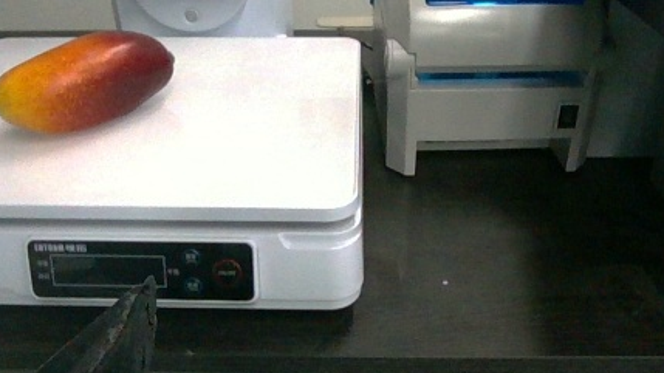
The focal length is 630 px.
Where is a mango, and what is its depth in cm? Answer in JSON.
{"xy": [98, 76], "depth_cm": 40.4}
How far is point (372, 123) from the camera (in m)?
0.611
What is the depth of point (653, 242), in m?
0.459
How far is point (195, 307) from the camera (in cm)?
36.8
